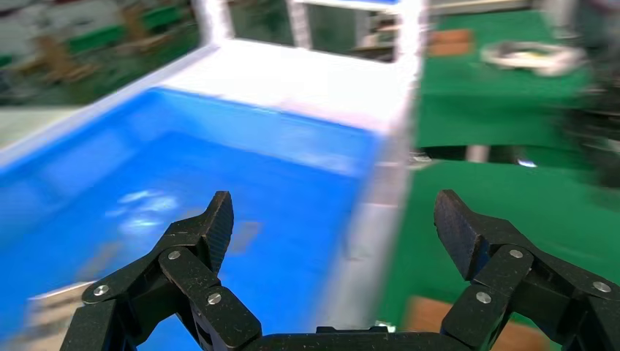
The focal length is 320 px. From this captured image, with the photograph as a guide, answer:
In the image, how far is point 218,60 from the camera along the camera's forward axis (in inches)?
27.11

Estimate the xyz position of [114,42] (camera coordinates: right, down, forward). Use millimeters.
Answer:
(-1758, -1231, 2819)

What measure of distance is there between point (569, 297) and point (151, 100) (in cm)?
46.7

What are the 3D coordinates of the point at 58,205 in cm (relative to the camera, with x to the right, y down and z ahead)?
(-28.3, 3.0, 35.3)

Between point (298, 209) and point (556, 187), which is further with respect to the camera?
point (556, 187)

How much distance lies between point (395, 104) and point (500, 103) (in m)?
0.821

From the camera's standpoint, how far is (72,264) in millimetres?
307

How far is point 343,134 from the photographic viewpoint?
39.5 cm

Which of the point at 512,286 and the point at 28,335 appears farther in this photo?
the point at 28,335

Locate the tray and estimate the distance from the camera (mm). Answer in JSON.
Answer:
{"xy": [183, 161], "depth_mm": 424}

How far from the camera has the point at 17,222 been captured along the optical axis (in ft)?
1.058

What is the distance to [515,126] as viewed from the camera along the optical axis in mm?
1169

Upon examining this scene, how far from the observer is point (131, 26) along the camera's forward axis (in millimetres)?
2880

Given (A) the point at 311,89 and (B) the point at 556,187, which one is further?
(B) the point at 556,187

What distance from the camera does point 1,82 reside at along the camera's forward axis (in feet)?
7.696

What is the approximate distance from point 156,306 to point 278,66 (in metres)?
0.616

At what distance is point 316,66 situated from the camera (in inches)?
25.23

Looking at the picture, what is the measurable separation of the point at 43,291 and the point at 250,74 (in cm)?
47.9
